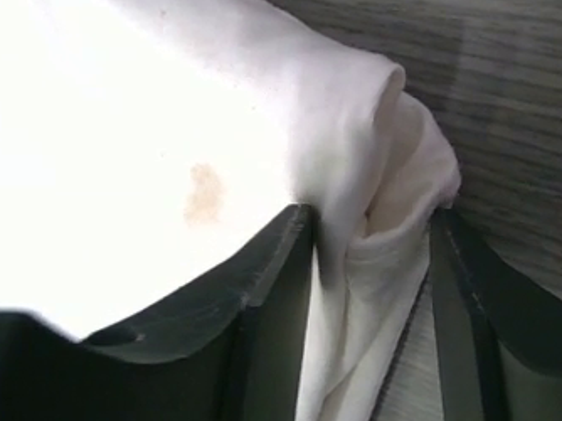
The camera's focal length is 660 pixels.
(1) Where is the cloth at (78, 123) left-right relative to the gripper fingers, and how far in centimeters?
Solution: 8.5 to the left
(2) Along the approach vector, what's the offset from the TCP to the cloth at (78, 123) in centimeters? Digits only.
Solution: 4.3
